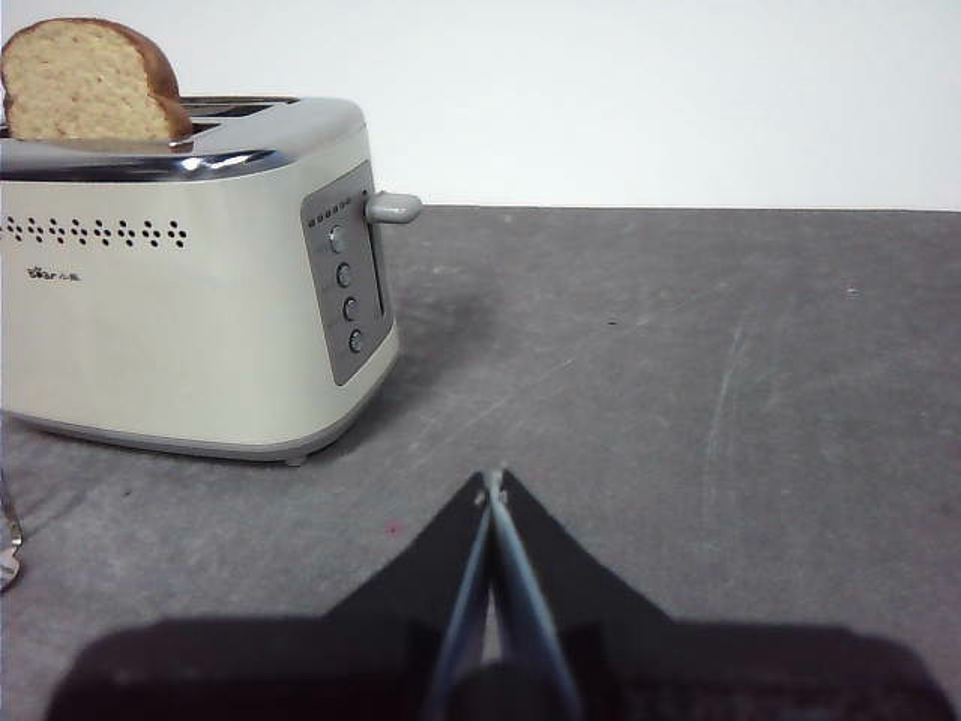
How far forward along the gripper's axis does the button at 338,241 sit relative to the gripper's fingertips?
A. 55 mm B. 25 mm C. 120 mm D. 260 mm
D. 260 mm
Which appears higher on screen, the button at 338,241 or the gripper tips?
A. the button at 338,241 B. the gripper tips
A. the button at 338,241
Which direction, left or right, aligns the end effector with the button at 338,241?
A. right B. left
B. left
